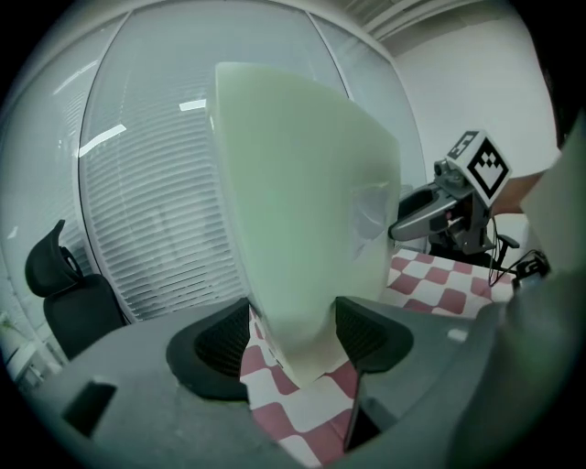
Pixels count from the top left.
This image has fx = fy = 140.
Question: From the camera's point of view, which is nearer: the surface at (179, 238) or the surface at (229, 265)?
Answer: The surface at (179, 238)

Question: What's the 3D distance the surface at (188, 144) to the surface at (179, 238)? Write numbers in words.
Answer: Ten inches

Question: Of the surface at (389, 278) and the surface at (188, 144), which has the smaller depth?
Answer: The surface at (188, 144)

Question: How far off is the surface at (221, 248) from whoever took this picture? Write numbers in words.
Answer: Fifteen inches

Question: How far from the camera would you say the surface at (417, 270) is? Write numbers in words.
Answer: Thirteen inches

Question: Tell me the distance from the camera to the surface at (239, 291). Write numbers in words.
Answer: Sixteen inches

